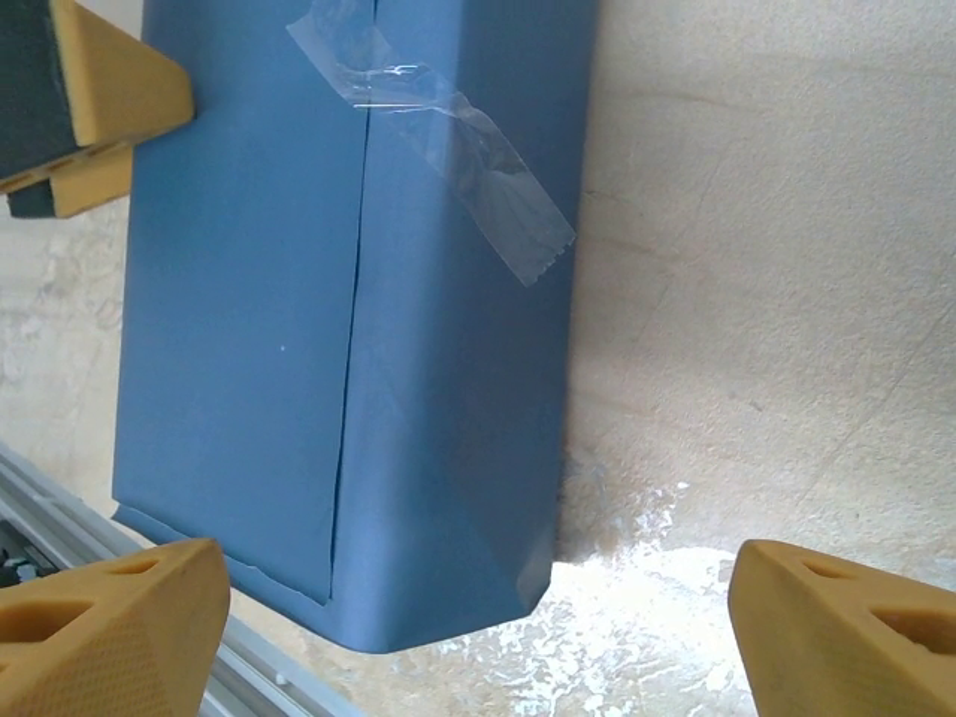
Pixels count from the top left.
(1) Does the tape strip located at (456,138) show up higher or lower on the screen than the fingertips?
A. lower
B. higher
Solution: B
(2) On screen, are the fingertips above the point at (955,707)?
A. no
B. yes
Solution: B
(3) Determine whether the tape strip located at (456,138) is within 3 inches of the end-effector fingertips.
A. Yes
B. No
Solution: B
